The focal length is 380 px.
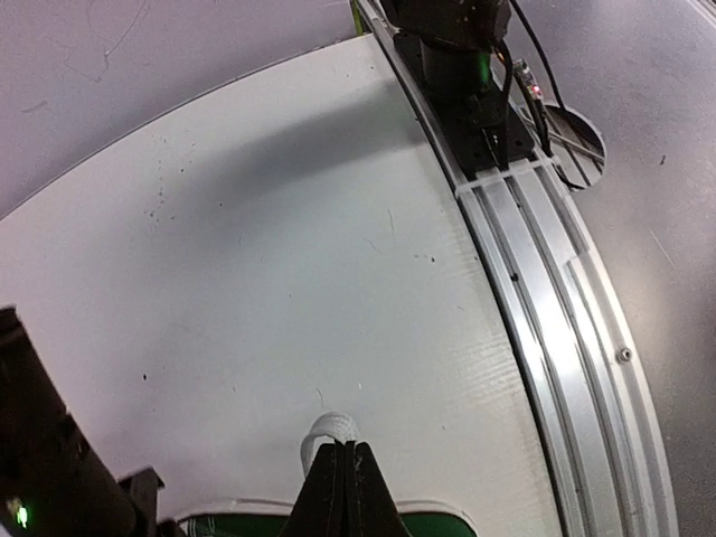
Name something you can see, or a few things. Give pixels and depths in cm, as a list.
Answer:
- aluminium rail (537, 303): 25.5 cm

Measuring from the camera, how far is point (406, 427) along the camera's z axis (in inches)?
10.14

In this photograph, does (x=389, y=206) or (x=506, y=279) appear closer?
(x=506, y=279)

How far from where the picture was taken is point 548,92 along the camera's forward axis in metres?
0.314

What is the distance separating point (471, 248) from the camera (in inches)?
11.54

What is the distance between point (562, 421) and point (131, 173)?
1.683ft

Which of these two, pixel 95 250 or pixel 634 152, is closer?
pixel 634 152

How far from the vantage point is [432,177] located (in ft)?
1.058

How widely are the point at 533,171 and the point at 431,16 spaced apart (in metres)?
0.151

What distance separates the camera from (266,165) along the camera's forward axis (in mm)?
366

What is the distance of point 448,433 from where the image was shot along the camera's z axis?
25.0cm

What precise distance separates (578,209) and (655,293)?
0.094 meters

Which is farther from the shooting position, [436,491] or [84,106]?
[84,106]

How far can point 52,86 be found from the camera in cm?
35.9

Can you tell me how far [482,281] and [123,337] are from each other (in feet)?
1.123

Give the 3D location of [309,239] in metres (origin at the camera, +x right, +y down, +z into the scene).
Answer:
(-0.034, -0.018, 0.327)

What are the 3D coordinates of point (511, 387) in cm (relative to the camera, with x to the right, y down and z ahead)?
(11.9, 9.2, 25.1)

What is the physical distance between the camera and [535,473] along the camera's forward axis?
224mm
